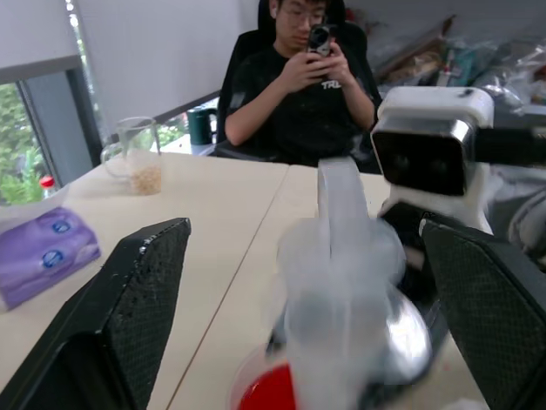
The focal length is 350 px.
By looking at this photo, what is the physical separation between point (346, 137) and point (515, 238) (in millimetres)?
844

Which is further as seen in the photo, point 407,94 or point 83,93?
point 83,93

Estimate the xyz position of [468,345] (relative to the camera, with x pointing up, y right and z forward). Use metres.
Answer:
(-0.033, 0.046, 0.079)

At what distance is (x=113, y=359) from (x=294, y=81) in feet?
2.99

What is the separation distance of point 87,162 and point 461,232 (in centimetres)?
98.0

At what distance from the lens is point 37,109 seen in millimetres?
840

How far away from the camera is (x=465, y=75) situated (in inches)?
54.21

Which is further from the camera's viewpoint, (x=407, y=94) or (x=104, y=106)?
(x=104, y=106)

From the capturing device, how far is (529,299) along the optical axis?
2.38 inches

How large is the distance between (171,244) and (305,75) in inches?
34.38

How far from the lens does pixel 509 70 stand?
1296 mm

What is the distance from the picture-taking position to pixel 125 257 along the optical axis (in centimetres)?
7.1

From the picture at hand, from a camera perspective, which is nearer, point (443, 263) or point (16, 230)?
point (443, 263)

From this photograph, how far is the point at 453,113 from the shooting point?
0.14 m

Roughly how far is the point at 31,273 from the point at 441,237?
0.40 m

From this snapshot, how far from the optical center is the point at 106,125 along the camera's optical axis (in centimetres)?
93.3

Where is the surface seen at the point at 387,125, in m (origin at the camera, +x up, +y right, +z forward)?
(0.034, 0.050, 0.149)

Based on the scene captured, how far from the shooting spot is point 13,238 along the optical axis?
346mm

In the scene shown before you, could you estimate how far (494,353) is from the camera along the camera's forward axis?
0.229 feet

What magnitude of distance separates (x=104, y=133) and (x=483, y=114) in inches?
38.20

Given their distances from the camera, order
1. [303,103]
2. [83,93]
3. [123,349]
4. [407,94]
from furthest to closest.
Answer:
[303,103], [83,93], [407,94], [123,349]

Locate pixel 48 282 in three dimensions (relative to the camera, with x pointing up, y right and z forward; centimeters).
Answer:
(-8.6, -24.9, 37.5)

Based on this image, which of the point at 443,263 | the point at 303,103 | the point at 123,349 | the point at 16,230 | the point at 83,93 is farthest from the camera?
the point at 303,103
